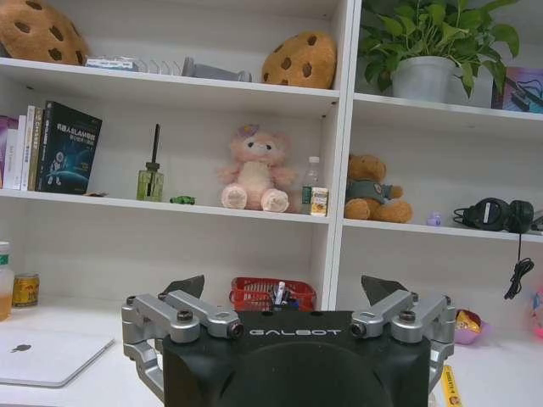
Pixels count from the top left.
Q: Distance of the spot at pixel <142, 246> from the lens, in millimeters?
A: It's about 1110 mm away.
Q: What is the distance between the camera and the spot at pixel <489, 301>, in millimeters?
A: I'd estimate 1167 mm.
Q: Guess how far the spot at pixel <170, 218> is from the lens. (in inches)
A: Depth: 43.7 in.
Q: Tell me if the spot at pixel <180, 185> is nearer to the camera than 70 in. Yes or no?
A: Yes.
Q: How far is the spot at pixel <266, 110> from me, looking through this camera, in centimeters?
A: Close to 106.9 cm.
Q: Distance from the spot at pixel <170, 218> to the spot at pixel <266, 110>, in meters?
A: That's roughly 0.477 m.
